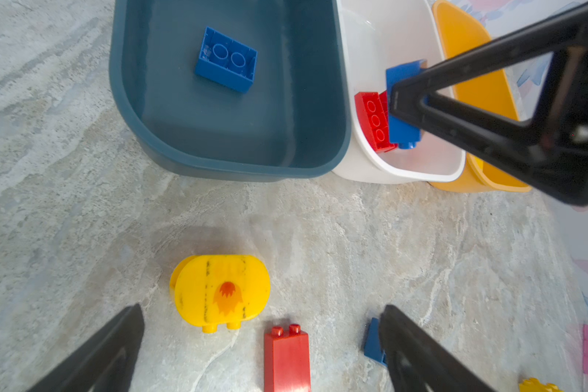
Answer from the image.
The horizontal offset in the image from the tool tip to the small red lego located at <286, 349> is 21 mm right.
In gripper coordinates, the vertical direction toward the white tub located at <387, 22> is up.
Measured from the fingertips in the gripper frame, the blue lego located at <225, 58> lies 26 mm left, 77 mm up and 165 mm forward.
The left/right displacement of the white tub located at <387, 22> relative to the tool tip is 178 mm right.
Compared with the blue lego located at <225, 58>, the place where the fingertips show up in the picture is lower.
